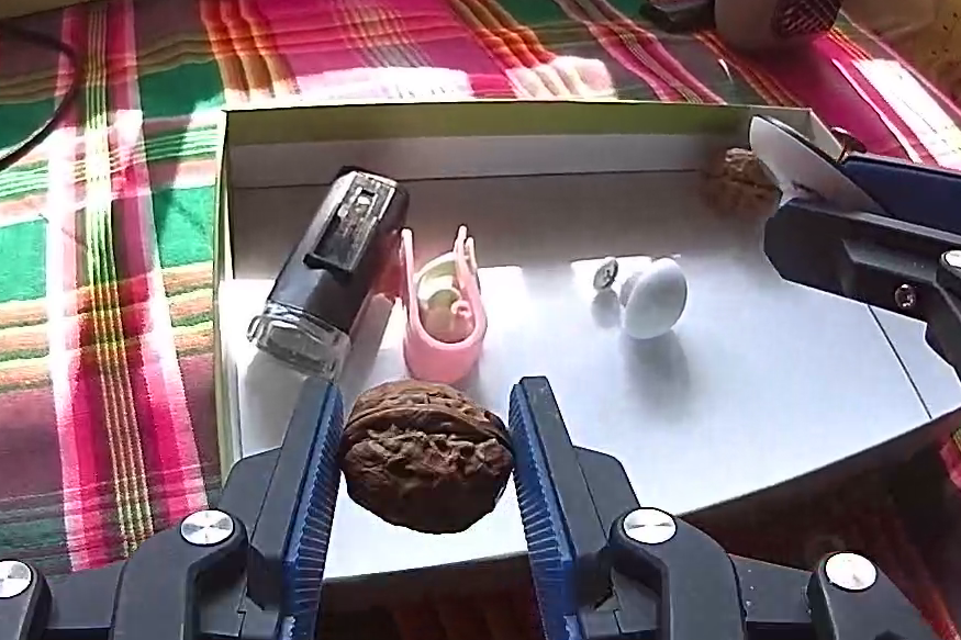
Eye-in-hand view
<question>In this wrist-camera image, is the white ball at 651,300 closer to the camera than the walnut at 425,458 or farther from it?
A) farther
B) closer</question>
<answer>A</answer>
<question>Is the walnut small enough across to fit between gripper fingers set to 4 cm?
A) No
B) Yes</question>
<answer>B</answer>
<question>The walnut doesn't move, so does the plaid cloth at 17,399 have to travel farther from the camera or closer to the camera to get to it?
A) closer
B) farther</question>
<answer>A</answer>
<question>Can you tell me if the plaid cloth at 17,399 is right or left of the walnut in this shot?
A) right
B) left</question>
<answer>B</answer>
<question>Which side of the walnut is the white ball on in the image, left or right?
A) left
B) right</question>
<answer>B</answer>
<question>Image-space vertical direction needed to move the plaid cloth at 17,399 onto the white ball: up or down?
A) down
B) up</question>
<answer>B</answer>
